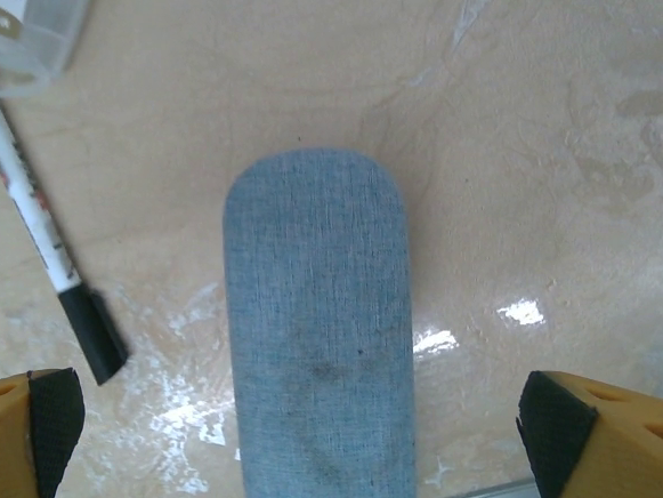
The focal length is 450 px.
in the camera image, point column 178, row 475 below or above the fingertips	Below
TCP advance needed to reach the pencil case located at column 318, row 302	4.6 cm
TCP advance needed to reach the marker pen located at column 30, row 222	9.1 cm
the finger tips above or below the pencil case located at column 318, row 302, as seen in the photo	Below
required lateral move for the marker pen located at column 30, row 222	Left
